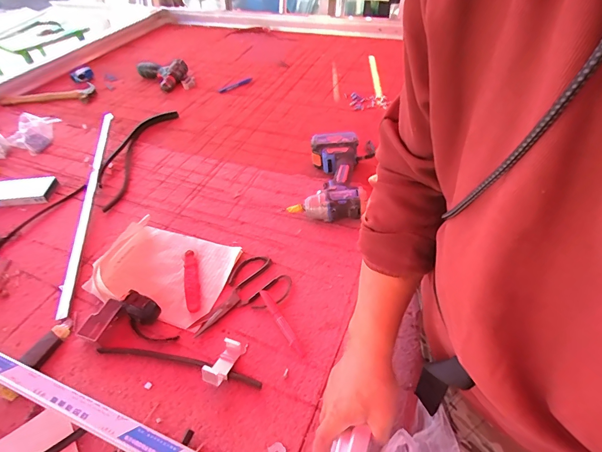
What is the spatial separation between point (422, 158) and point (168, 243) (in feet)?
1.975

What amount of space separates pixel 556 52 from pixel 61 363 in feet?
2.395

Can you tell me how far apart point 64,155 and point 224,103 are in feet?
1.721

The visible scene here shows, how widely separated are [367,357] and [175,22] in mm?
2366

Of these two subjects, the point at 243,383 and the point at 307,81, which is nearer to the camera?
the point at 243,383

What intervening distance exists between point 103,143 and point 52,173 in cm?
15.9

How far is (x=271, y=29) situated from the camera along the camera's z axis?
1686 mm

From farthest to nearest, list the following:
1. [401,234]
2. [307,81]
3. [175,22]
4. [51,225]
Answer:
[175,22], [307,81], [51,225], [401,234]

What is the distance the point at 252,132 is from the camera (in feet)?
3.526

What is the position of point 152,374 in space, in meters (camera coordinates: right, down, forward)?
(-0.237, 0.237, 0.555)

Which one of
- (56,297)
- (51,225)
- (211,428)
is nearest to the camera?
(211,428)

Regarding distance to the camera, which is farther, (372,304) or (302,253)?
(302,253)

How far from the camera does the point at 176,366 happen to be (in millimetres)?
564

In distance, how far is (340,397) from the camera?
0.390 m

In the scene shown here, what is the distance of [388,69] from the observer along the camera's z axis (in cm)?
124.6

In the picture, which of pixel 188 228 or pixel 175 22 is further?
pixel 175 22

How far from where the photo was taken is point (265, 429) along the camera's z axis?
0.494 metres

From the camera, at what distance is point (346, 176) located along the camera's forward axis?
0.802 meters

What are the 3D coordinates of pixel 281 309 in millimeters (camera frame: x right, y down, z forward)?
(-35, 149, 623)

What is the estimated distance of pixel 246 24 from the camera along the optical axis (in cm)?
178.2

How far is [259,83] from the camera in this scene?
129.2cm

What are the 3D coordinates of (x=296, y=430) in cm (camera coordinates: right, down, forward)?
(-0.6, 28.8, 49.0)

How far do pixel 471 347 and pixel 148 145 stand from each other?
105.1cm
